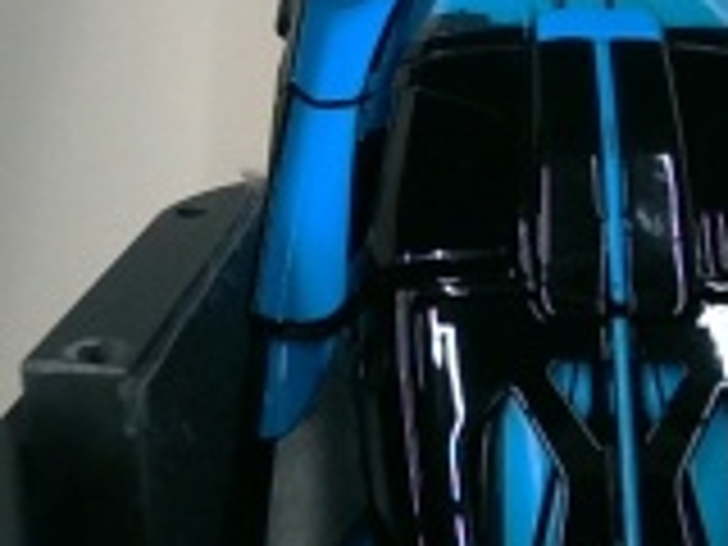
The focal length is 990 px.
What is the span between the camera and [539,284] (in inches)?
2.69

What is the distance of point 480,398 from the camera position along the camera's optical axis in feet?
0.22

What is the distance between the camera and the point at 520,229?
0.07 m

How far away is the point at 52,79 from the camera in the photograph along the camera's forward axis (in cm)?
12.7

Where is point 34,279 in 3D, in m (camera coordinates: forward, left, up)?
(0.124, 0.039, 0.000)

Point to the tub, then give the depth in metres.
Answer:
(97, 15), 0.137 metres

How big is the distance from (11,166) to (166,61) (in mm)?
41

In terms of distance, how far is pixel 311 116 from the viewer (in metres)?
0.09

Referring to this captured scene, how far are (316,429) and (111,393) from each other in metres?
0.02

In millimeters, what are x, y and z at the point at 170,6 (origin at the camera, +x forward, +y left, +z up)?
(154, 29, 41)

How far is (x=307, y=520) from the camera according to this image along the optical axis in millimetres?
70

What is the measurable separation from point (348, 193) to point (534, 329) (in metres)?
0.02

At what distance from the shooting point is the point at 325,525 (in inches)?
2.73

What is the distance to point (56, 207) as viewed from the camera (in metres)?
0.13
